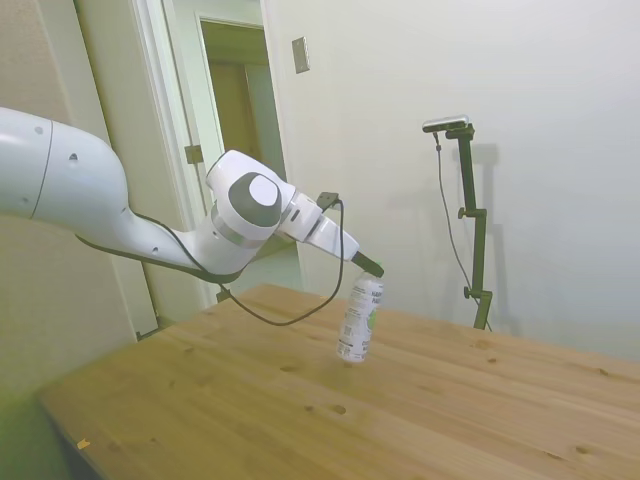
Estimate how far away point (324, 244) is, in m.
0.620
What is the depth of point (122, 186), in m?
0.455
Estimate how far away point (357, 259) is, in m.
0.710
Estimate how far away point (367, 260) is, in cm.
71.9
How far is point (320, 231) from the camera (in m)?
0.621
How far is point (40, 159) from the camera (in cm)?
38.6
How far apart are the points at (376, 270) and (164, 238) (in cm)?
37.3
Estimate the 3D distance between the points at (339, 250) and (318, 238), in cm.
3.9
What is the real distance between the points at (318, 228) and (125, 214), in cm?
27.7
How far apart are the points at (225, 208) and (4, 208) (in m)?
0.248
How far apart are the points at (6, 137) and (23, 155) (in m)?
0.020
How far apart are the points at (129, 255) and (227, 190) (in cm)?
16.2
